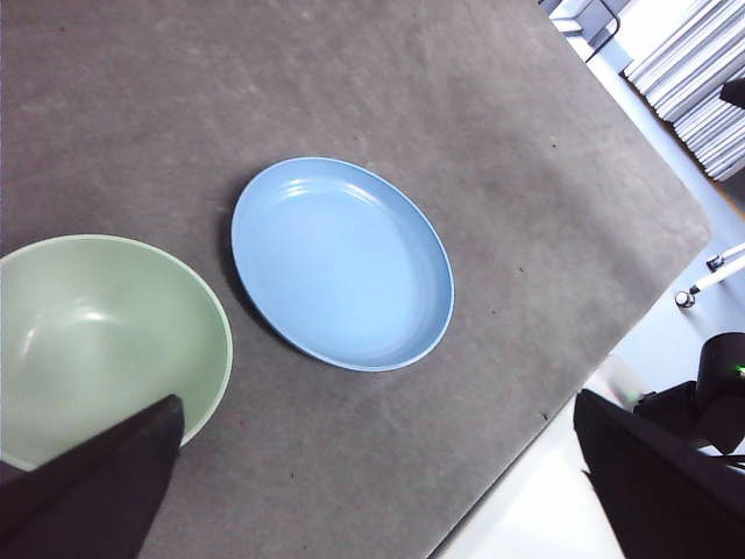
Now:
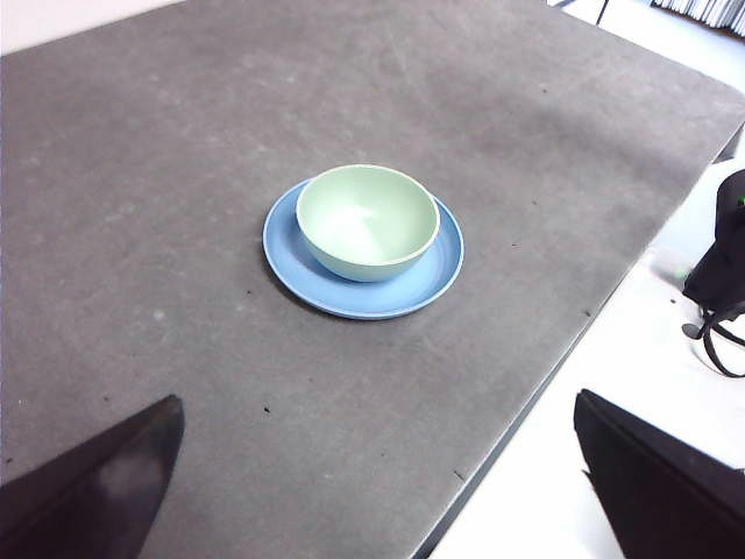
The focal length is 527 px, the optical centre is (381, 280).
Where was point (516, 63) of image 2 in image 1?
[535, 102]
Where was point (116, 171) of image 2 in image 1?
[55, 43]
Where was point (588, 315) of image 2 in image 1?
[545, 418]
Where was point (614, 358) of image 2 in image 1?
[558, 474]
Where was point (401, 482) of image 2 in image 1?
out of view
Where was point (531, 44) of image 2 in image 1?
[552, 88]
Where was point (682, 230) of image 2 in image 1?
[640, 346]
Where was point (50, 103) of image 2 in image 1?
out of view
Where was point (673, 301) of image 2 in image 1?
hidden
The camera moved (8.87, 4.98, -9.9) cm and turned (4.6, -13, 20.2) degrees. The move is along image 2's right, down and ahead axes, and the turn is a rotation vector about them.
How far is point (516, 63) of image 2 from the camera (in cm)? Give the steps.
Match in image 1: (535, 102)
Lens distortion: small
Corrected for the turn = (535, 102) rotated by (-4.6, 13, -20.2) degrees = (596, 69)
Parallax in x = 596 - 516 = 80 px
Pixels from centre = 596 - 381 = 215 px
Depth = (focal length · move right - pixels from centre · move ahead) / parallax = (527 · 8.87 - 215 · (-9.9)) / 80 = (4674.49 - (-2128.5)) / 80 = 6802.99 / 80 = 85.0 cm
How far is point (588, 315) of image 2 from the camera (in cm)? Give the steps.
Match in image 1: (545, 418)
Lens distortion: small
Corrected for the turn = (545, 418) rotated by (-4.6, 13, -20.2) degrees = (745, 385)
Parallax in x = 745 - 588 = 157 px
Pixels from centre = 745 - 381 = 364 px
Depth = (focal length · move right - pixels from centre · move ahead) / parallax = (527 · 8.87 - 364 · (-9.9)) / 157 = (4674.49 - (-3603.6)) / 157 = 8278.09 / 157 = 52.7 cm
